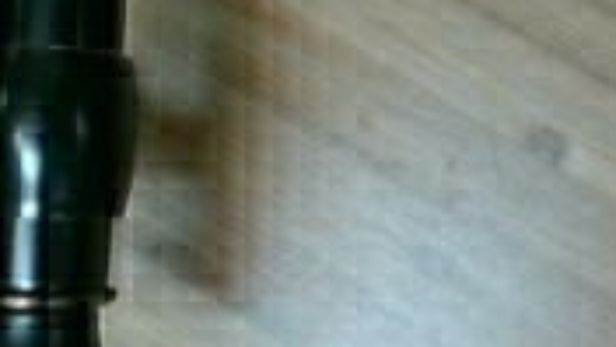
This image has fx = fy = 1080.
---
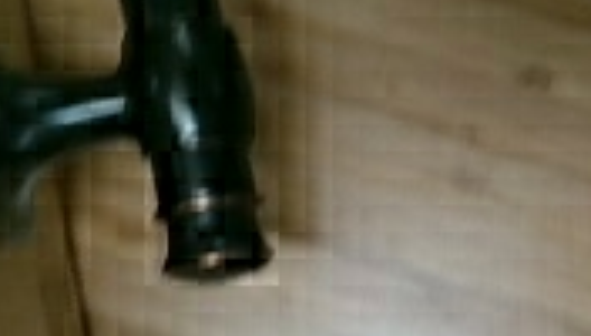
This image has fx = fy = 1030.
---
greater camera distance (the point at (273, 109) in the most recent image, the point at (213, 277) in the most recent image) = point at (273, 109) in the most recent image
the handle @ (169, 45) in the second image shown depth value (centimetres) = 23.6
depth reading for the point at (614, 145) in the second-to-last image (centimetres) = 24.2
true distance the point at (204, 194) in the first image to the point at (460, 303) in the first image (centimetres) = 6.4
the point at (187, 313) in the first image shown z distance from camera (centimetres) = 25.9
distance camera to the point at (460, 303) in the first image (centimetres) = 24.7
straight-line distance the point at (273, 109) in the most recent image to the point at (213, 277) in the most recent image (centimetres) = 8.6
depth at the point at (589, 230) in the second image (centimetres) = 29.2
